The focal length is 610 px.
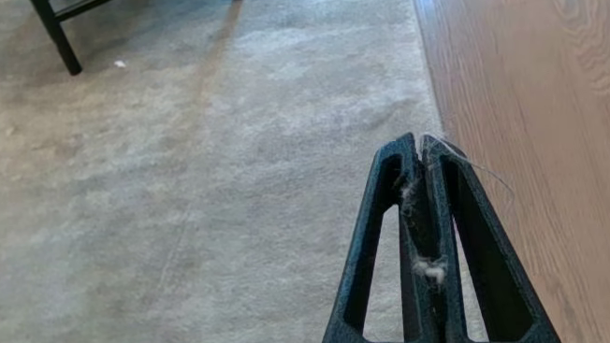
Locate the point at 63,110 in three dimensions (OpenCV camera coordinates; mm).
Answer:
(-491, -124, 1313)

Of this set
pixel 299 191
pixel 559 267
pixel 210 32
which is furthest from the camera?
pixel 210 32

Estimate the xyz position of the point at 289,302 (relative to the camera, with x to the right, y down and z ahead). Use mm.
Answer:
(-20, 191, 891)

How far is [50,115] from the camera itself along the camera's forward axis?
1.312m

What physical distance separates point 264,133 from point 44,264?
42.9cm

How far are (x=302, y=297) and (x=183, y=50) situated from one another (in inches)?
27.11

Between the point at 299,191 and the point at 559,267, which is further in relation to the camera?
the point at 299,191

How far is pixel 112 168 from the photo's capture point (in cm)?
116.6

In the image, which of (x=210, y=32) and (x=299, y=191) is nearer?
(x=299, y=191)

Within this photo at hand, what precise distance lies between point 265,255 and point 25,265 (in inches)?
16.42

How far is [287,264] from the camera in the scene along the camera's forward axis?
36.72 inches

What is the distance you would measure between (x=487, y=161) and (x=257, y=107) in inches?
17.98

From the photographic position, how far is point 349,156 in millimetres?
1044

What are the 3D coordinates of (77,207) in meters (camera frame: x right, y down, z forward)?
(-0.397, 0.066, 1.120)

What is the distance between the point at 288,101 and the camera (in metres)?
1.172

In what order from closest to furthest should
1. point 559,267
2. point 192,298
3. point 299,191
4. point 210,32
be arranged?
point 559,267 < point 192,298 < point 299,191 < point 210,32

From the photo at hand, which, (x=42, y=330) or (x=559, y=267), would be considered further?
(x=42, y=330)

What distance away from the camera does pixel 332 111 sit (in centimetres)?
112.5

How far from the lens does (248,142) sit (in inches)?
44.31

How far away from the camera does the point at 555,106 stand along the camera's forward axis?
1008mm

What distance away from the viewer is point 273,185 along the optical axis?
1045 millimetres

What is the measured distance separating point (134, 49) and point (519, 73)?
0.833 meters

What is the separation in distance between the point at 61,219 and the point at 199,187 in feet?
0.825
